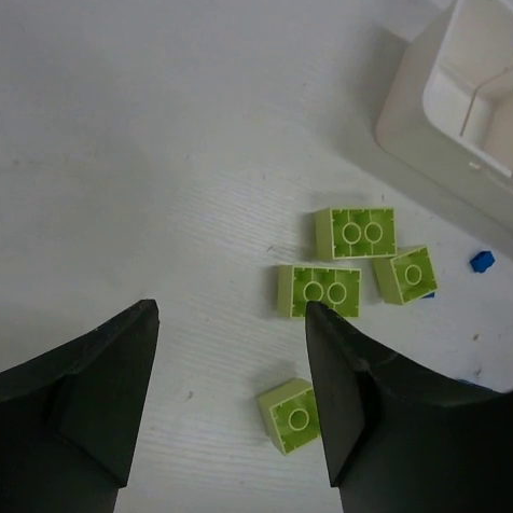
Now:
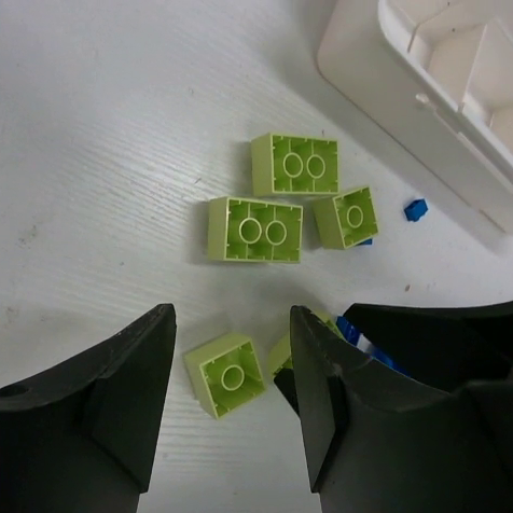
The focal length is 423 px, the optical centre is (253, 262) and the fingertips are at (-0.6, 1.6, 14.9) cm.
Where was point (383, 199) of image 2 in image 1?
[447, 254]
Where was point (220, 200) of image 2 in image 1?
[287, 267]
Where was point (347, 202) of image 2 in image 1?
[405, 261]
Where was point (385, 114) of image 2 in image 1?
[443, 177]
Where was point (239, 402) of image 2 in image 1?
[305, 441]
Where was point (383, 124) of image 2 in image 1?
[443, 184]
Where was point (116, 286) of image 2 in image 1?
[203, 338]
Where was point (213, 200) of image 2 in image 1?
[282, 266]
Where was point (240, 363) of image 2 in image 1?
[306, 407]
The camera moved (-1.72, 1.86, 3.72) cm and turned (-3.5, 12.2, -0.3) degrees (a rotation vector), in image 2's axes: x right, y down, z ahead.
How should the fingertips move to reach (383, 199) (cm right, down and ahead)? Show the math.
In image 1: (447, 254)
Lens distortion: small
Without the rotation = (447, 254) rotated by (3.5, -12.2, 0.3) degrees = (347, 230)
Disparity in x = 347 - 383 = -36 px
Pixels from centre = 347 - 253 = 94 px
Depth = (focal length × move right - pixels from centre × move ahead) / disparity = (423 × (-1.72) - 94 × 3.72) / (-36) = (-727.56 - 349.68) / (-36) = -1077.24 / (-36) = 29.9 cm
Right of the camera = (x - centre x) × depth / focal length = (383 - 253) × 29.9 / 423 = 9.2 cm
Down from the camera = (y - centre y) × depth / focal length = (199 - 262) × 29.9 / 423 = -4.5 cm
From the fingertips = (right, down, depth) - fingertips = (9.2, -4.5, 29.9) - (-0.6, 1.6, 14.9) = (9.8, -6.1, 15.0) cm
Between the fingers? no
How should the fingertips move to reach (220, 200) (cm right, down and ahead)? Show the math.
In image 1: (287, 267)
Lens distortion: small
Without the rotation = (287, 267) rotated by (3.5, -12.2, 0.3) degrees = (197, 241)
Disparity in y = 241 - 200 = 41 px
Pixels from centre = 241 - 262 = -21 px
Depth = (focal length × move down - pixels from centre × move ahead) / disparity = (423 × 1.86 - (-21) × 3.72) / 41 = (786.78 - (-78.12)) / 41 = 864.9 / 41 = 21.1 cm
Right of the camera = (x - centre x) × depth / focal length = (220 - 253) × 21.1 / 423 = -1.6 cm
Down from the camera = (y - centre y) × depth / focal length = (200 - 262) × 21.1 / 423 = -3.1 cm
From the fingertips = (right, down, depth) - fingertips = (-1.6, -3.1, 21.1) - (-0.6, 1.6, 14.9) = (-1.0, -4.7, 6.2) cm
Between the fingers? no
